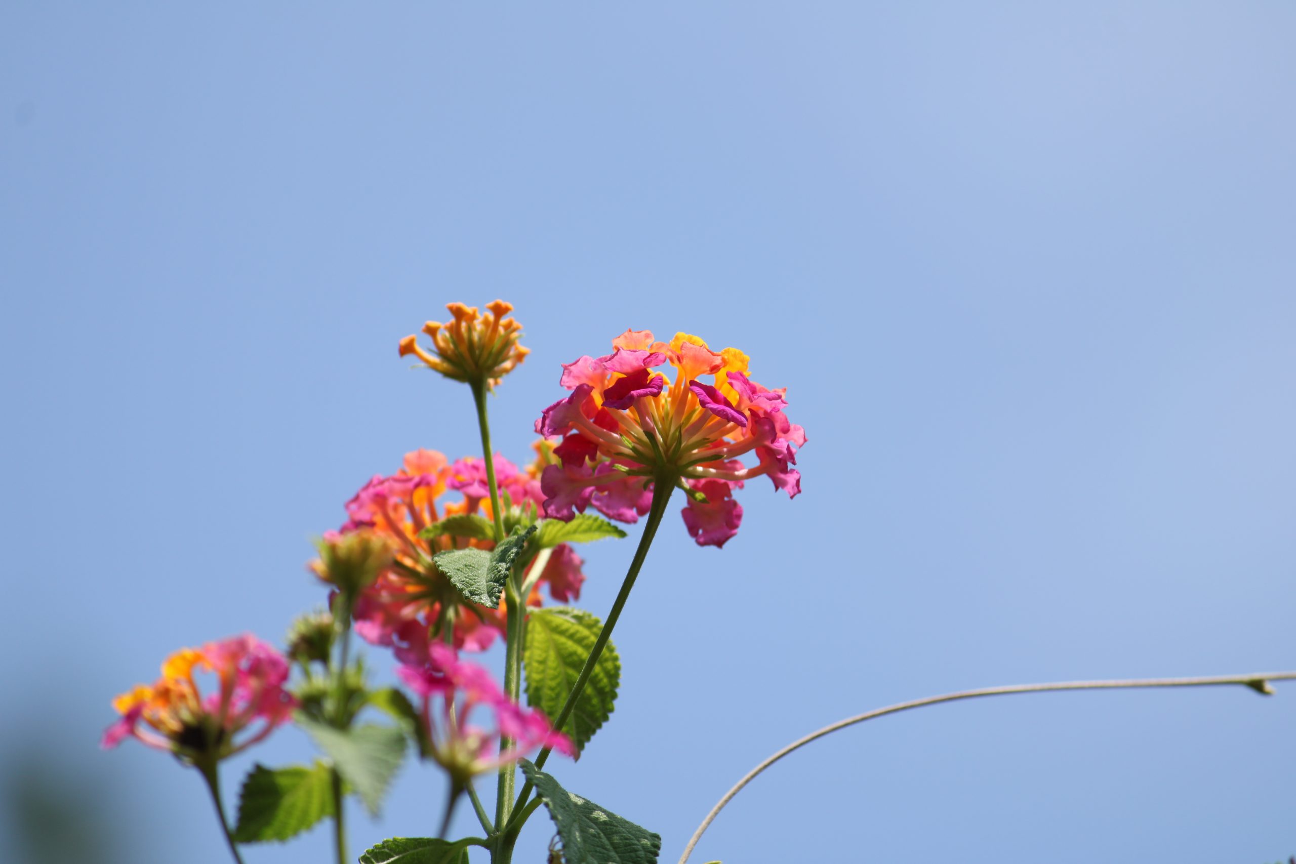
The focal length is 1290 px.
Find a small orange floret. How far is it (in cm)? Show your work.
Location: (472, 343)
Opposite edges: (401, 350), (517, 339)
Size in pixels = sqrt((517 - 401)^2 + (350 - 339)^2) = 117 px
Real size ≈ 1.6 cm
Distance from the camera = focal length * real size / size in pixels = 1290 * 1.6 / 117 = 17.6 cm
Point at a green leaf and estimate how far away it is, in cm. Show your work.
Location: (564, 666)
Opposite edges: (550, 606), (591, 737)
Size in pixels = sqrt((591 - 550)^2 + (737 - 606)^2) = 137 px
Real size ≈ 2.0 cm
Distance from the camera = focal length * real size / size in pixels = 1290 * 2.0 / 137 = 18.8 cm
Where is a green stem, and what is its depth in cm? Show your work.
Location: (511, 613)
Opposite edges: (484, 380), (507, 819)
Size in pixels = sqrt((507 - 484)^2 + (819 - 380)^2) = 440 px
Real size ≈ 5.8 cm
Distance from the camera = focal length * real size / size in pixels = 1290 * 5.8 / 440 = 17.0 cm
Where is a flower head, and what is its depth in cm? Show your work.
Location: (665, 434)
Opposite edges: (535, 429), (805, 437)
Size in pixels = sqrt((805 - 535)^2 + (437 - 429)^2) = 270 px
Real size ≈ 3.5 cm
Distance from the camera = focal length * real size / size in pixels = 1290 * 3.5 / 270 = 16.7 cm
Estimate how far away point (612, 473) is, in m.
0.17
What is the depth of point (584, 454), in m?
0.17
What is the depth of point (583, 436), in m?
0.17
